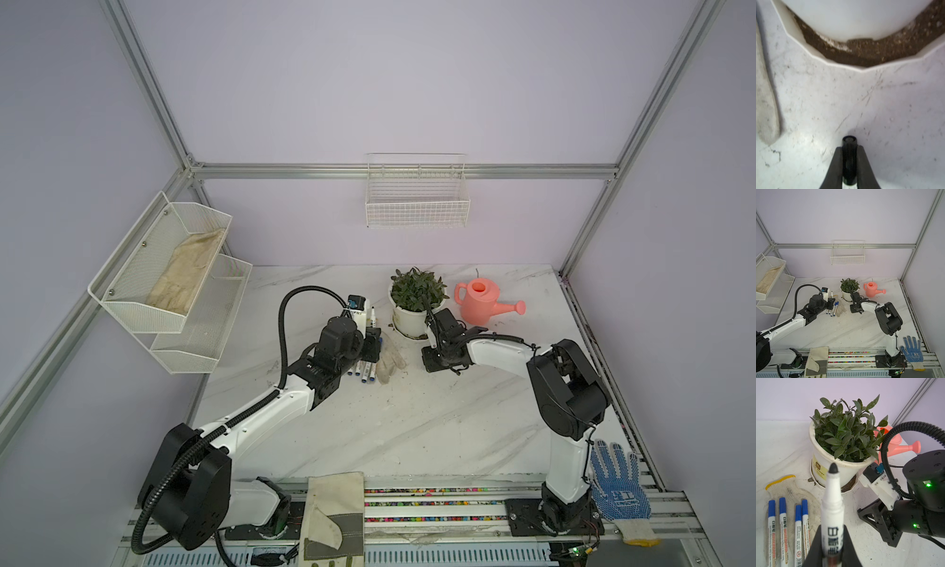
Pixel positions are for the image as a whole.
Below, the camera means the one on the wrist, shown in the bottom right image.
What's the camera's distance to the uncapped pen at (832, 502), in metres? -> 0.054 m
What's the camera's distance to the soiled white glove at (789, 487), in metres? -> 0.258 m
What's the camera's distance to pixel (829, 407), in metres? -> 0.188 m
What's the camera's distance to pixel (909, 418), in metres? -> 0.689 m
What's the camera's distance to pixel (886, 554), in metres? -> 0.291 m
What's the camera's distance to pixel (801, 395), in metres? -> 0.352 m
